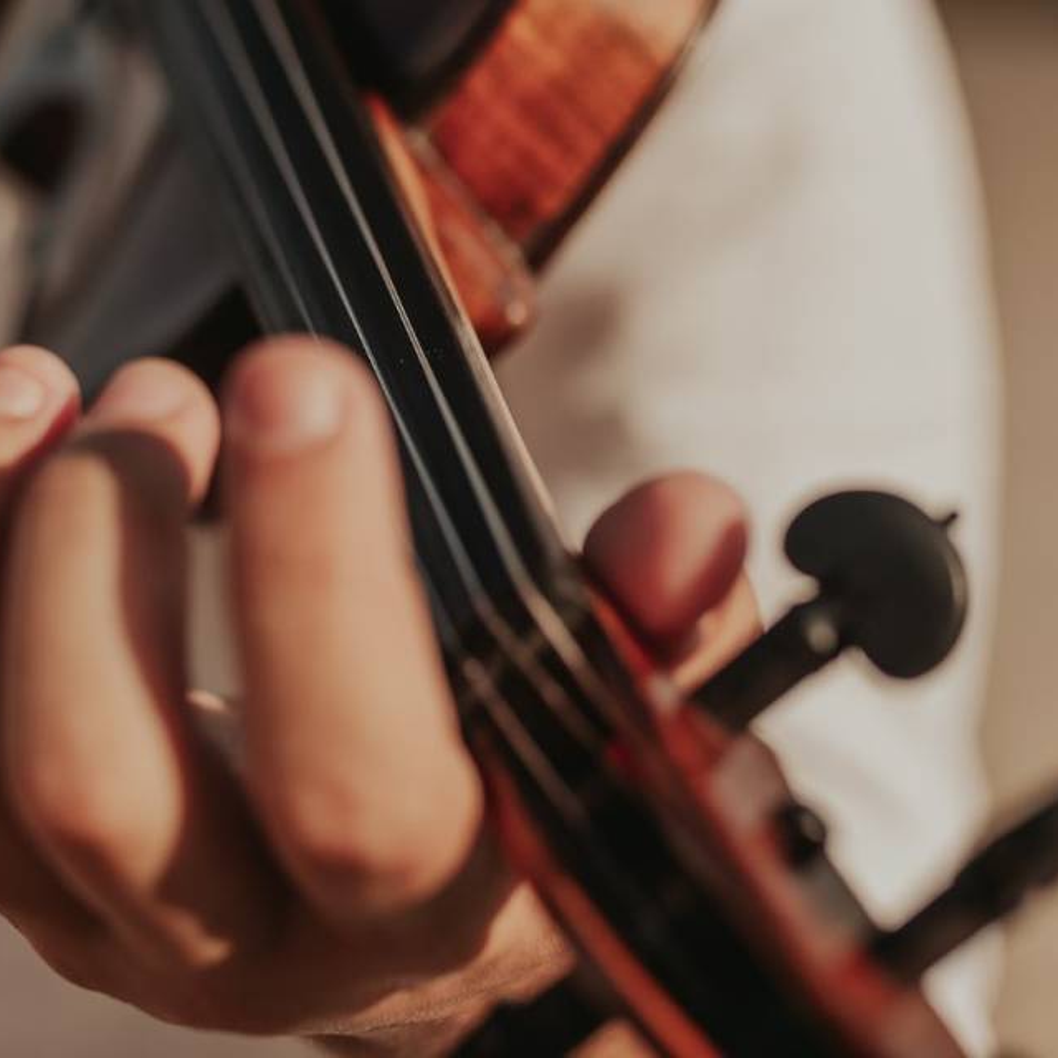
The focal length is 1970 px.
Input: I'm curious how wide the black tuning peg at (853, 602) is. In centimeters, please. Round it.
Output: 2 cm
